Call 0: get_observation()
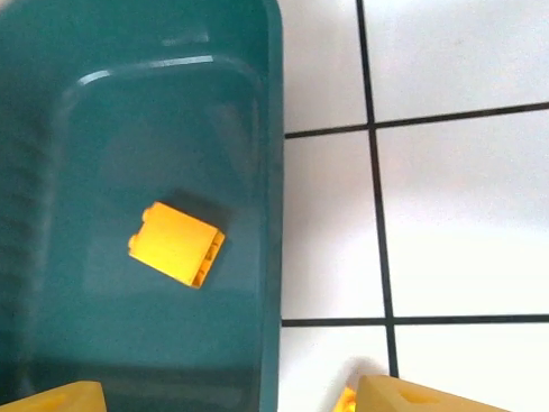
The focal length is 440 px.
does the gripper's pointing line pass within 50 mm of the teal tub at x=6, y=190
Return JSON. {"estimate": false}
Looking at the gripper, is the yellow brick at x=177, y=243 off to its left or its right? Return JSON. {"estimate": "left"}
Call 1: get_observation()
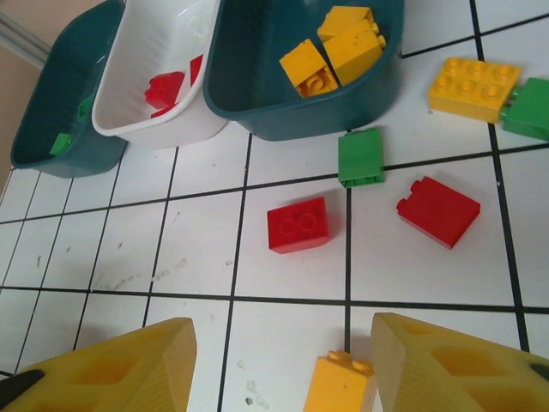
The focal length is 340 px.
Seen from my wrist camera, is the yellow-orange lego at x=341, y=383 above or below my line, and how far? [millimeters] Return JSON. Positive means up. {"up_mm": -103}
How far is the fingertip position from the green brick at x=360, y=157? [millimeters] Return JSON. {"estimate_mm": 186}
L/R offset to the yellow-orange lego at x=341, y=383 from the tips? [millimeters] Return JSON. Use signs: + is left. {"left_mm": -36}
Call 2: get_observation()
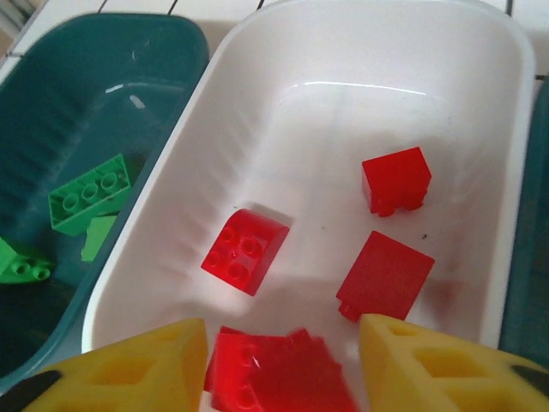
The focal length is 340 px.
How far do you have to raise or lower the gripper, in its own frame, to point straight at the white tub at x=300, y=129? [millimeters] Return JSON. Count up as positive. {"up_mm": 16}
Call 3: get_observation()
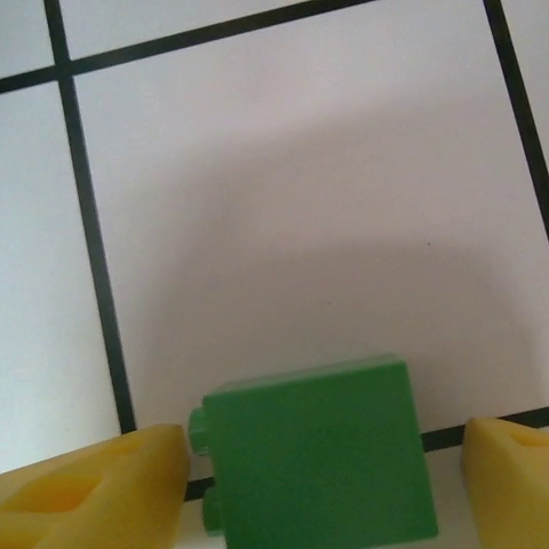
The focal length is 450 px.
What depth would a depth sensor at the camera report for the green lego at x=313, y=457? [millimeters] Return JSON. {"estimate_mm": 81}
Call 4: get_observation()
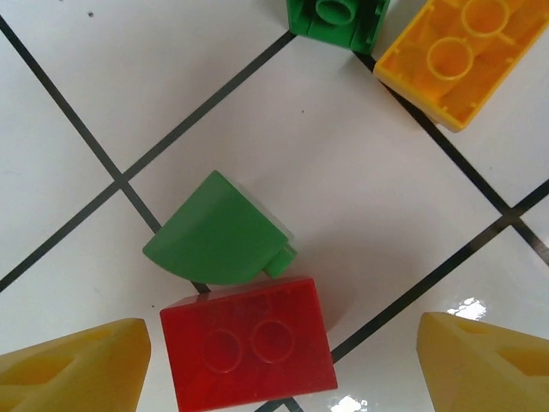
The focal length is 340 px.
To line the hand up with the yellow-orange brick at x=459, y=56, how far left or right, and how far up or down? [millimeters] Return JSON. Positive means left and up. {"left_mm": -52, "up_mm": 69}
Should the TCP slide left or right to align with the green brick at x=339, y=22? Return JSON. {"estimate": "right"}
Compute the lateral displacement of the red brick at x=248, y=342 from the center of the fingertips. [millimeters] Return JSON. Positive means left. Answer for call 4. {"left_mm": 10}
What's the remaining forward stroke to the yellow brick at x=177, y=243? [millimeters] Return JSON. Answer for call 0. {"estimate_mm": 130}
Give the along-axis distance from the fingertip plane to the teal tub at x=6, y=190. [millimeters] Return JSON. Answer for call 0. {"estimate_mm": 163}
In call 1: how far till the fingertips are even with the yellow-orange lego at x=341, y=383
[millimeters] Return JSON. {"estimate_mm": 61}
